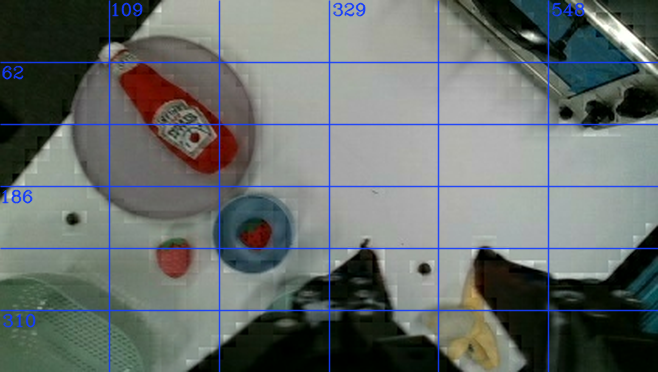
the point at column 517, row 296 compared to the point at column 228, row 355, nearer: The point at column 228, row 355
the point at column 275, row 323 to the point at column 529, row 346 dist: 66 mm
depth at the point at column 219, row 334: 574 mm
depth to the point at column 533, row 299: 122 mm
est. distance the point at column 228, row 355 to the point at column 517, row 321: 78 mm
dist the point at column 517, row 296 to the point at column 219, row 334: 503 mm
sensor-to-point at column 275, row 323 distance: 111 mm
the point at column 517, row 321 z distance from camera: 132 mm
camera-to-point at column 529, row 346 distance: 123 mm
